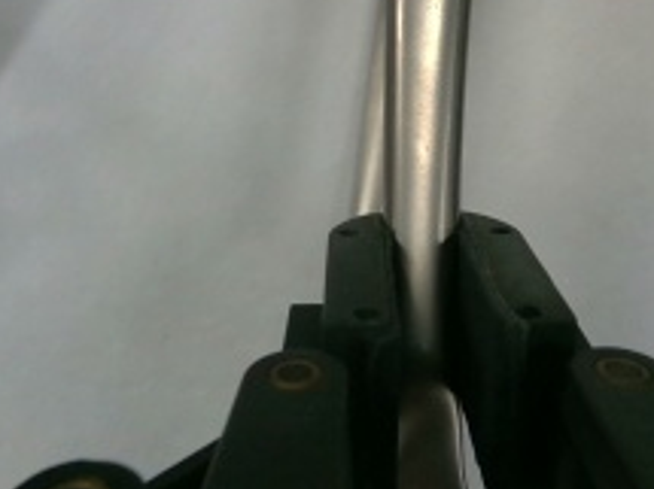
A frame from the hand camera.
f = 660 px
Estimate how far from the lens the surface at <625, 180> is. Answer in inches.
5.5 in
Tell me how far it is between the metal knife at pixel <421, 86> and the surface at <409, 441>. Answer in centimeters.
4.7 cm
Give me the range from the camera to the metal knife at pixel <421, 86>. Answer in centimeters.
8.7 cm
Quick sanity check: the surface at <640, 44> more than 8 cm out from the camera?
Yes
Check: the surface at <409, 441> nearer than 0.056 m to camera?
No
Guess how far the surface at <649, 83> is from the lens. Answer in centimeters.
13.8 cm
